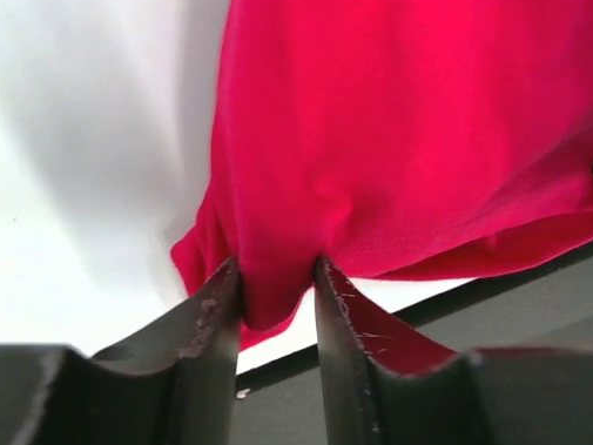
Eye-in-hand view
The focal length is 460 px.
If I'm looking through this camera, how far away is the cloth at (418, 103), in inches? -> 5.7 inches
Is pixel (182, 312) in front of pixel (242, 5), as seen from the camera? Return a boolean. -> true
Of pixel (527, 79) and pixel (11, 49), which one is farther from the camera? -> pixel (527, 79)
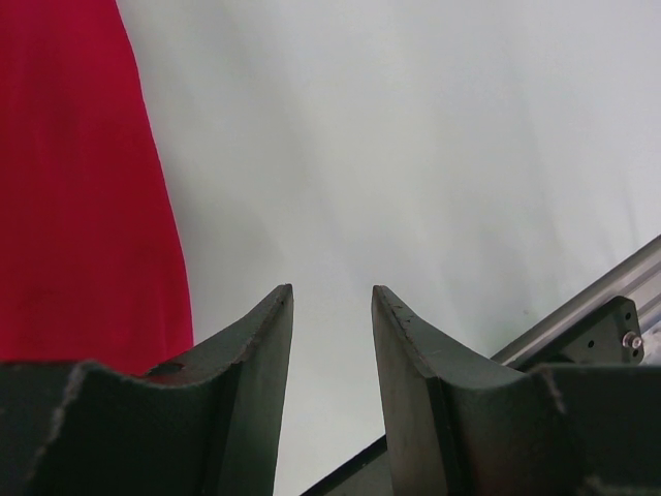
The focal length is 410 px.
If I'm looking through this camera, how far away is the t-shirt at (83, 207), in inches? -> 6.7 inches
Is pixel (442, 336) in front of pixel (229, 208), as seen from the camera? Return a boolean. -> true
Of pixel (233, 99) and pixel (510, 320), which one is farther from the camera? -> pixel (510, 320)
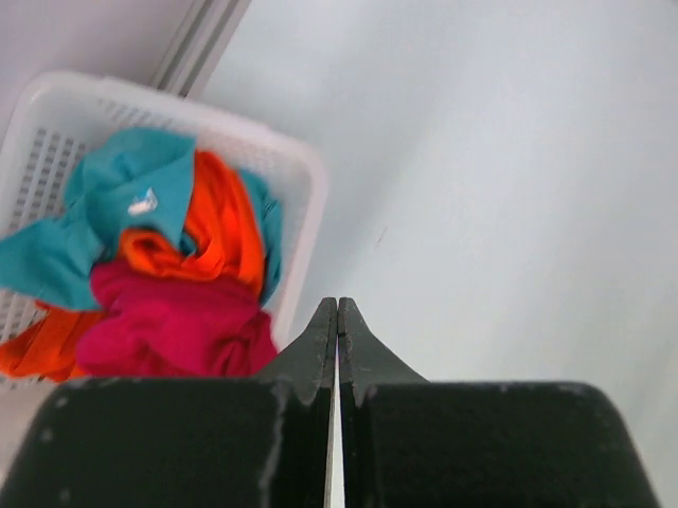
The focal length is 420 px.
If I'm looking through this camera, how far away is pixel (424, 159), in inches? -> 17.6 inches
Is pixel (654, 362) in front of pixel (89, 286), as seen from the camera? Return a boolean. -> false
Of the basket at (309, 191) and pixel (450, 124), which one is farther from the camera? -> pixel (450, 124)
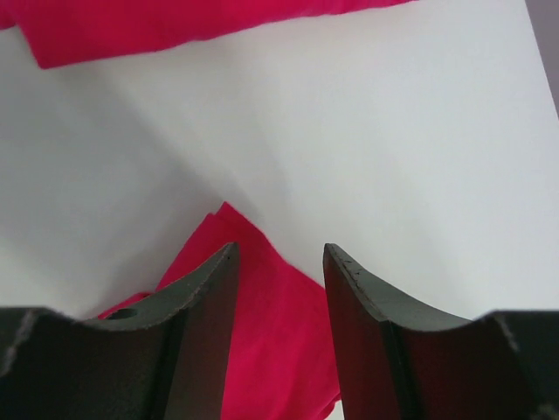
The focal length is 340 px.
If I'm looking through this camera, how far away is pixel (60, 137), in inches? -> 6.0 inches
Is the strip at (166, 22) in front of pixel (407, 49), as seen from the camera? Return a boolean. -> true
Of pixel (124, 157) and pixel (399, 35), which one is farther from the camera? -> pixel (399, 35)
